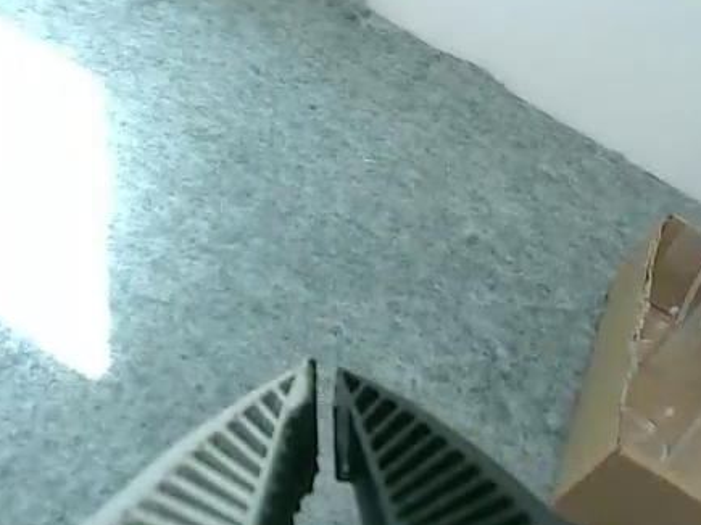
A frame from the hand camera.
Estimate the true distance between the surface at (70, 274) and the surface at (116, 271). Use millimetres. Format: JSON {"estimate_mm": 17}
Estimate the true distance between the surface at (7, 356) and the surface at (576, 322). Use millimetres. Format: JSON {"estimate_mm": 245}
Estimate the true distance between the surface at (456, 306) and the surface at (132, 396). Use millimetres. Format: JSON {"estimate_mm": 150}
